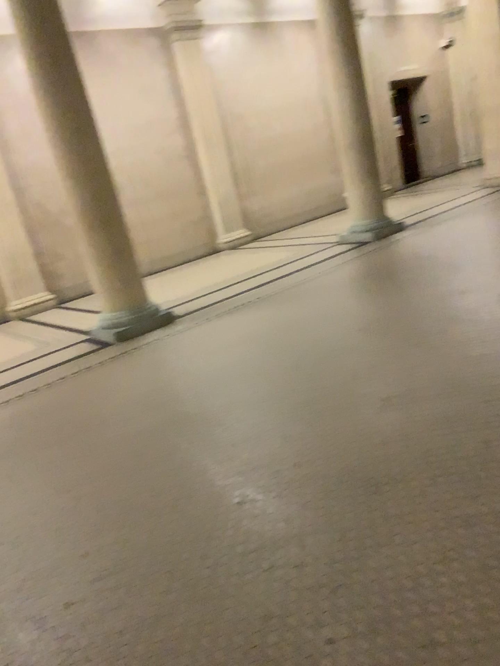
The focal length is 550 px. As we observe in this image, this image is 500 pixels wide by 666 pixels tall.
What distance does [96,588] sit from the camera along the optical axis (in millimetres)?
2152

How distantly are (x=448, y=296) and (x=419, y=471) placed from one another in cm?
252

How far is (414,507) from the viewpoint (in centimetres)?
218

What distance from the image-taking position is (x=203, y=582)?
2047mm

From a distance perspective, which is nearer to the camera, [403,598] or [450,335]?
[403,598]

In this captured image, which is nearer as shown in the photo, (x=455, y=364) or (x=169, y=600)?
(x=169, y=600)

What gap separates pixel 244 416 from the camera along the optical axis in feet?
11.0

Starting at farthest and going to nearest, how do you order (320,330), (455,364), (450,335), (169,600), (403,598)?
(320,330)
(450,335)
(455,364)
(169,600)
(403,598)

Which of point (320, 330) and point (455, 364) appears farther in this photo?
point (320, 330)

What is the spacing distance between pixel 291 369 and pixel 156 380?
115 centimetres

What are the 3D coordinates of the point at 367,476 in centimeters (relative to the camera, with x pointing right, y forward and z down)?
(52, 245, 67)

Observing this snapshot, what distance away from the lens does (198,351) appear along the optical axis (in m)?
4.83

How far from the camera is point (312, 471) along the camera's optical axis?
102 inches

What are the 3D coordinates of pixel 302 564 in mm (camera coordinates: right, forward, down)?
(195, 2023, 872)

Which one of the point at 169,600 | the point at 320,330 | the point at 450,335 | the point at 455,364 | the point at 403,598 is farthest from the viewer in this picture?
the point at 320,330

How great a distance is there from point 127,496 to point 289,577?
3.51 feet

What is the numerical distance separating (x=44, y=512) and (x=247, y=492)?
106cm

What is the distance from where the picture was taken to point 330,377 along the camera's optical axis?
142 inches

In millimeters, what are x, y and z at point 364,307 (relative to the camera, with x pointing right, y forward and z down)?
(1014, 4855, -164)

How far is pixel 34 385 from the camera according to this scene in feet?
16.1

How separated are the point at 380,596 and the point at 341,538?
1.06 ft

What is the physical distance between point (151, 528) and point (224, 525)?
346mm

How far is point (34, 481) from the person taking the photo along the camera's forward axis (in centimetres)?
315
